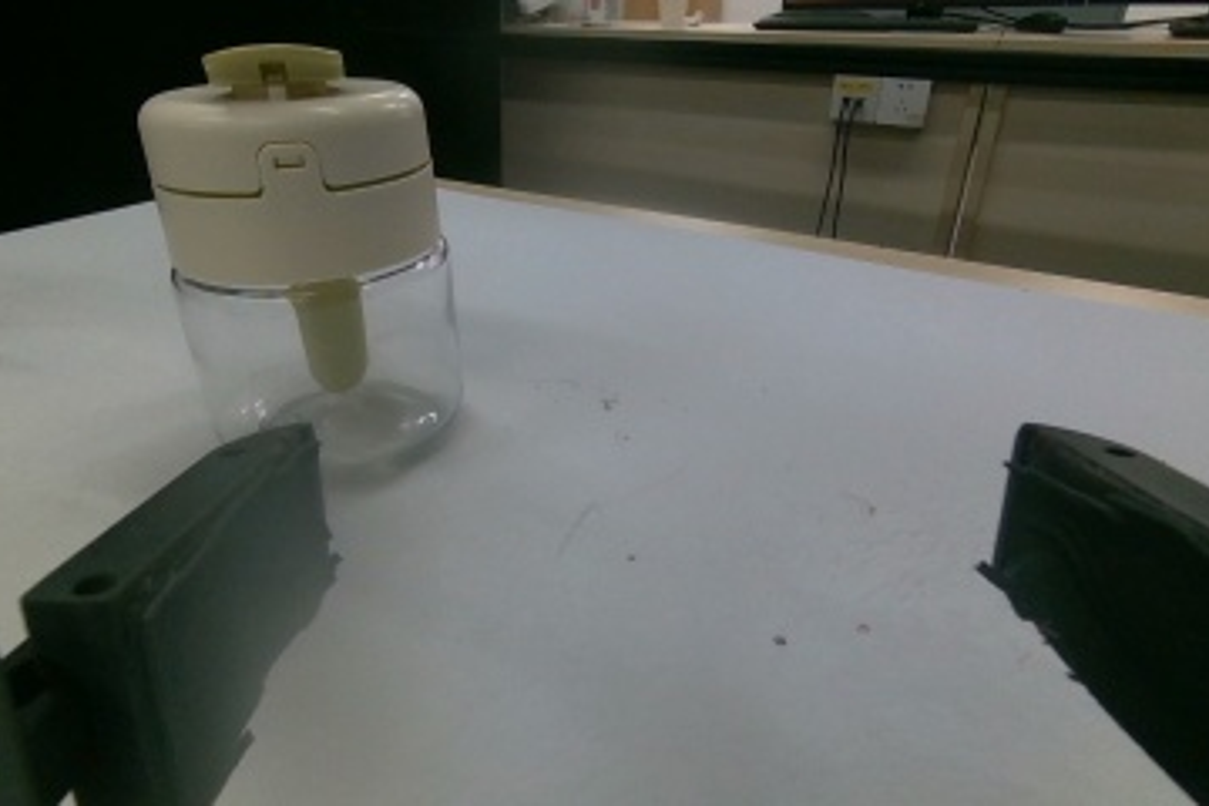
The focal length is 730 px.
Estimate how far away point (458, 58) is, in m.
1.328
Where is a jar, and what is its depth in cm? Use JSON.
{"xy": [303, 250], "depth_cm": 19.9}
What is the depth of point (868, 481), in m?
0.237
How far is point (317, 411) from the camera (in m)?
0.223
